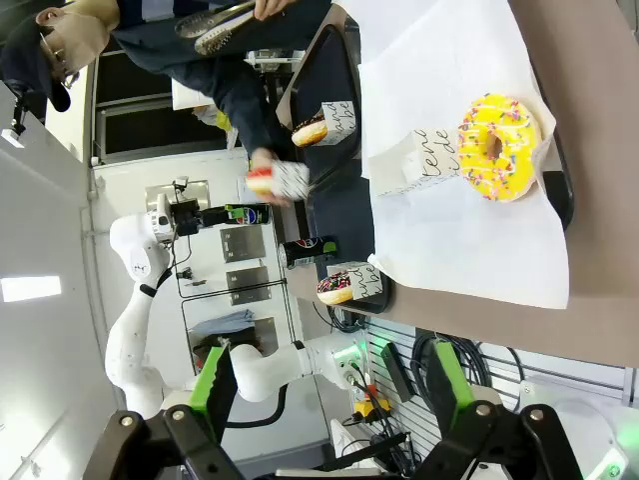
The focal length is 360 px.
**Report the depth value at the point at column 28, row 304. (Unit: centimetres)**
163.7 centimetres

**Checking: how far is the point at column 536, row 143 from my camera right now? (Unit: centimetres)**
24.1 centimetres

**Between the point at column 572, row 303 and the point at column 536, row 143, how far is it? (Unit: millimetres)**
141 millimetres

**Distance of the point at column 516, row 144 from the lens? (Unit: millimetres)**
252 millimetres

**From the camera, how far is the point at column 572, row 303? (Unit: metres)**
0.260 metres

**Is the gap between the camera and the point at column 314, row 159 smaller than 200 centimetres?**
yes

